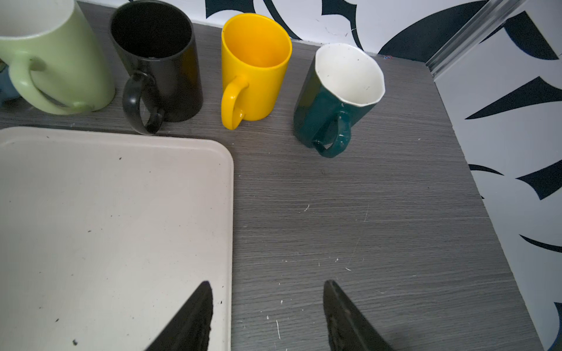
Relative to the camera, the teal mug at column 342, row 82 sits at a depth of 10.0 inches.
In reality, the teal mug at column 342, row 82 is 2.9 inches wide.
